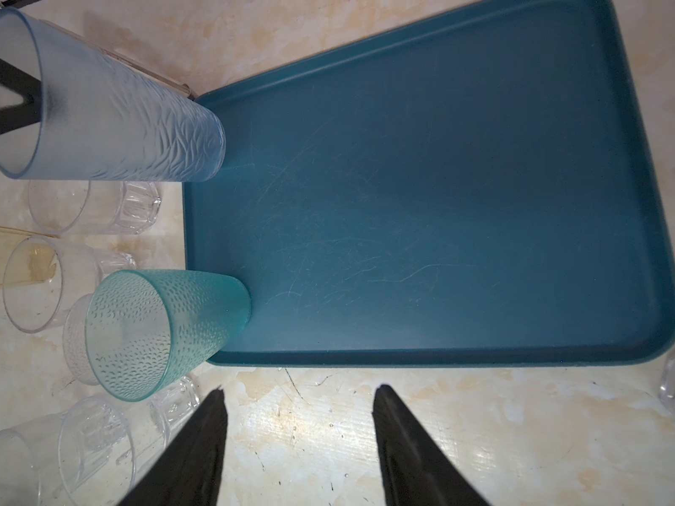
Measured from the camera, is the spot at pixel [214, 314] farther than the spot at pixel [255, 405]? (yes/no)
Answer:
no
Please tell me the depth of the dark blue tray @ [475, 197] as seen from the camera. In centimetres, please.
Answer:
about 25.1 cm
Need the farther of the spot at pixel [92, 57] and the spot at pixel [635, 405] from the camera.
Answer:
the spot at pixel [635, 405]
